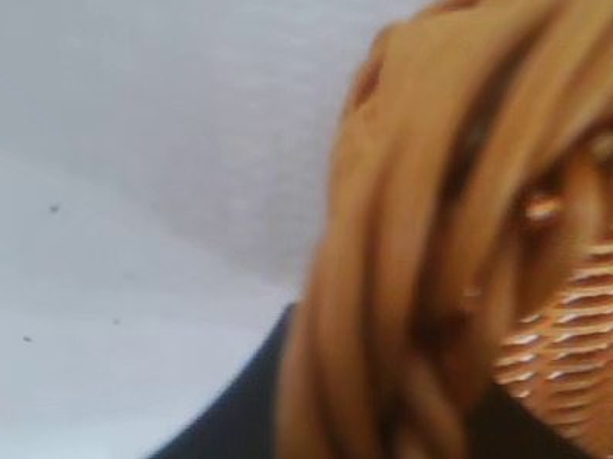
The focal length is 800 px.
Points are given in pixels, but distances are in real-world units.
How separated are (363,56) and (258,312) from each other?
0.077m

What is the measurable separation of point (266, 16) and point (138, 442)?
0.127 metres

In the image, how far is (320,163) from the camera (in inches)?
8.35

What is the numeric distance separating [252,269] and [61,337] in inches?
2.05

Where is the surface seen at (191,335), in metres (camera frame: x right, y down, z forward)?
(-0.031, 0.029, 0.227)

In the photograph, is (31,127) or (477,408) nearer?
(477,408)

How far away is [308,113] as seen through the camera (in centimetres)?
20.5

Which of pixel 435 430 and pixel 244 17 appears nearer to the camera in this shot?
pixel 435 430

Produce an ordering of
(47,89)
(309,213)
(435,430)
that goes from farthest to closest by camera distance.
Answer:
(309,213), (47,89), (435,430)

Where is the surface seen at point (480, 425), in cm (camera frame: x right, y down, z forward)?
(1.8, 2.0, 8.2)

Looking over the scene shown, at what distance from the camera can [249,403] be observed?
0.293ft

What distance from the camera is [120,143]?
0.198 metres

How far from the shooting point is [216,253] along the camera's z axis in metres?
0.217

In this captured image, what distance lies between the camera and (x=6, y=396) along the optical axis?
222mm

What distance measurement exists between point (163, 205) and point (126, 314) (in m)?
0.033

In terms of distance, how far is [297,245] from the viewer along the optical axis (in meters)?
0.222

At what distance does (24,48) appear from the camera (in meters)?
0.184

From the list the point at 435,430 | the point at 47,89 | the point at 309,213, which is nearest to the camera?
the point at 435,430

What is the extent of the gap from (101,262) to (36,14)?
6.4 cm

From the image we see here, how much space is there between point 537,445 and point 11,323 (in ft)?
0.547

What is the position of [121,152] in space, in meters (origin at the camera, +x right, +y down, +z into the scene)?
(-0.045, -0.019, 0.199)

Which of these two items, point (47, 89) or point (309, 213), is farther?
point (309, 213)

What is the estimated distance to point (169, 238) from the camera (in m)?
0.212
